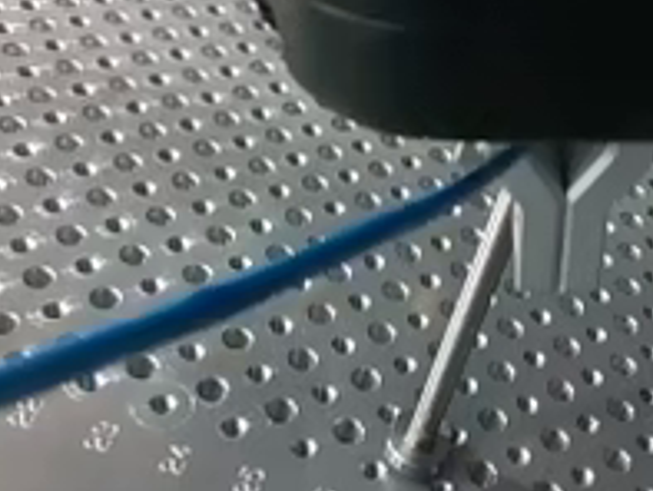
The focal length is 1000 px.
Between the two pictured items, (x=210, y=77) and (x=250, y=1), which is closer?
(x=210, y=77)

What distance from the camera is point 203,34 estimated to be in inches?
16.72

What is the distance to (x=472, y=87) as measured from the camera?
3.41 inches

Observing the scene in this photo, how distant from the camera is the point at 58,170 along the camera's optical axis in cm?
34.9

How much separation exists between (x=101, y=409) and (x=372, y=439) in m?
0.07

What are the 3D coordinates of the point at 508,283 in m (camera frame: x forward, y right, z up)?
(0.346, 0.063, -0.013)

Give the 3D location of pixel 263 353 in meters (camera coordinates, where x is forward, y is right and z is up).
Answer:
(0.306, -0.018, -0.032)

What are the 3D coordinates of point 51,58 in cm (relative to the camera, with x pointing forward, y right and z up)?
(39.3, -10.1, 7.0)

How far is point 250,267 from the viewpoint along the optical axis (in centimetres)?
33.2

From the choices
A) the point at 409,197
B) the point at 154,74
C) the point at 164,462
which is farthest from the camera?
the point at 154,74

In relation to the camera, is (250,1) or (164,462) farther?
(250,1)

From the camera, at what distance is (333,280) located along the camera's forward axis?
33.6cm

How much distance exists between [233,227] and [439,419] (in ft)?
0.35

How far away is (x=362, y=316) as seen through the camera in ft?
1.06

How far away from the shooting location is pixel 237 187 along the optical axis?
358 mm

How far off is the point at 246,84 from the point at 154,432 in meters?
0.17

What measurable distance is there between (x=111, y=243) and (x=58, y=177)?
0.03 metres

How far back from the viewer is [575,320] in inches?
13.34

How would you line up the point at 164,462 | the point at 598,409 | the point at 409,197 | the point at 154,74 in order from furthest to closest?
the point at 154,74
the point at 409,197
the point at 598,409
the point at 164,462

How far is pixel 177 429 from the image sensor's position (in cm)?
28.2

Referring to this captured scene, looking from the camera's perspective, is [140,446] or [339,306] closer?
[140,446]

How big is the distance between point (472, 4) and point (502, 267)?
0.16m

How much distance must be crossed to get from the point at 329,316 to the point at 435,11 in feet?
0.81
